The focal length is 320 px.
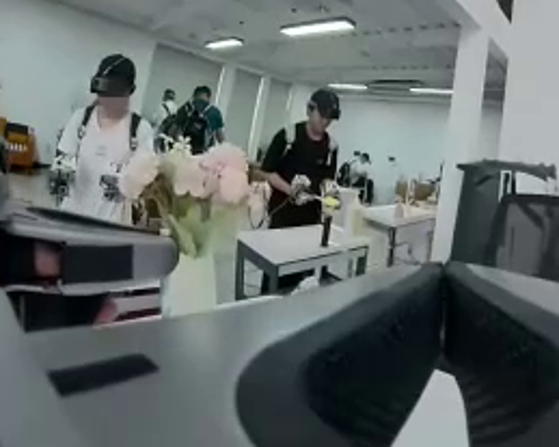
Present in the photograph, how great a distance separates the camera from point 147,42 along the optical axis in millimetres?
6545

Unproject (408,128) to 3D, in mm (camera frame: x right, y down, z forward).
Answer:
(2901, -2132, 7059)

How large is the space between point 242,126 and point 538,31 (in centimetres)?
697.7

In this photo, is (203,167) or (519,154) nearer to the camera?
(203,167)

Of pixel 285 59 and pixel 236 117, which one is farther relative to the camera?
pixel 236 117

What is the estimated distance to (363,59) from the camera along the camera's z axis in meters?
5.527

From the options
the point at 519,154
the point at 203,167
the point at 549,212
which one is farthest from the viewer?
the point at 519,154

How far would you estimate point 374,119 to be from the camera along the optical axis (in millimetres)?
7750

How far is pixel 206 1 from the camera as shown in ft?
12.799

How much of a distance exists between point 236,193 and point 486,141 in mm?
6324

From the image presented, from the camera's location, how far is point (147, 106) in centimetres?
705.5

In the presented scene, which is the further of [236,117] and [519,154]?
[236,117]

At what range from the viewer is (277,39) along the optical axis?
545.9 centimetres

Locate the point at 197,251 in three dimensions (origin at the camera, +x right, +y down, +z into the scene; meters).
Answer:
(-0.113, 0.040, 0.509)

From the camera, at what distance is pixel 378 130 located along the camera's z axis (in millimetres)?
7694

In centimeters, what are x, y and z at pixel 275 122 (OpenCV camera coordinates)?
(-21.0, -252.9, 855.7)

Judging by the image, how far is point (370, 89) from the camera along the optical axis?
697.5cm

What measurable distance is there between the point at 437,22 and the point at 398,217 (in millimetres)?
2473

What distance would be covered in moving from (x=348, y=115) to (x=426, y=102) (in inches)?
91.11

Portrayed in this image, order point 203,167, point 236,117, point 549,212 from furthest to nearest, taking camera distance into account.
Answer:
point 236,117 → point 549,212 → point 203,167

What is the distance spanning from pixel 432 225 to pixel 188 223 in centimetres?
339.6

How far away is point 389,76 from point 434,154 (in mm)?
2071

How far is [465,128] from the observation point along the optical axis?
2.743 metres
